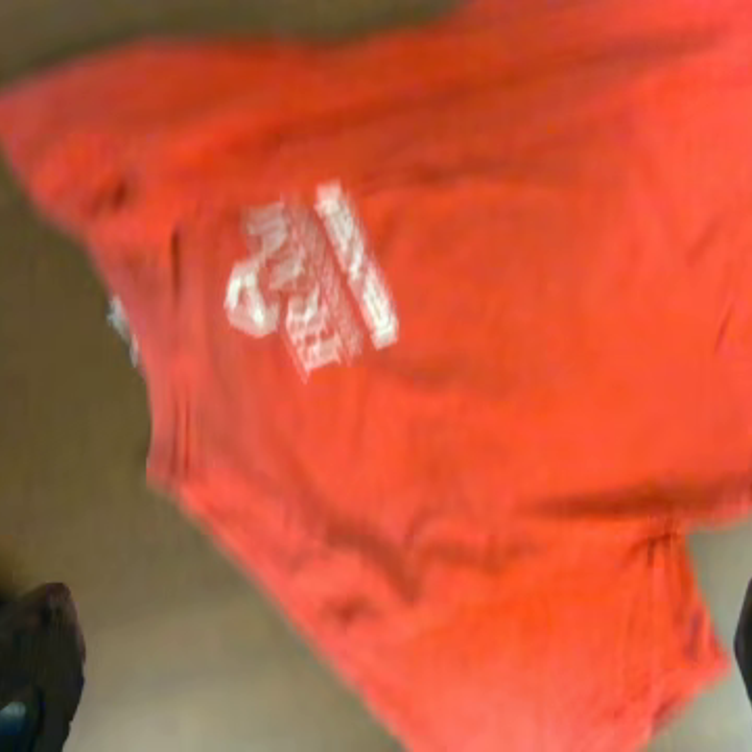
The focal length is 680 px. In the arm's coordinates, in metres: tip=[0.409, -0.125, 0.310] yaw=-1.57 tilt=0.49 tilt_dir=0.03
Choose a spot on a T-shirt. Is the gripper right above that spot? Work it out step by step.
T-shirt: at (554, 260)
Where the gripper would land: (421, 452)
Gap right in the image: about 0.080 m
Gap up in the image: about 0.119 m
Image right, in the arm's axes = (cos(yaw), sin(yaw)) = (cos(-1.57), sin(-1.57)) = (0.001, -1.000)
Image up, in the arm's axes = (-sin(yaw), cos(yaw)) = (1.000, 0.001)
Move = gap right * image right + gap up * image up = 0.080 * (0.001, -1.000) + 0.119 * (1.000, 0.001) = (0.119, -0.080) m
Target = tip + move = (0.409, -0.125) + (0.119, -0.080) = (0.528, -0.205) m
Length of the move = sqrt(0.119^2 + (-0.080)^2) = 0.143 m
Lined up (within 0.02 m)? 0.143 >= 0.02, so no
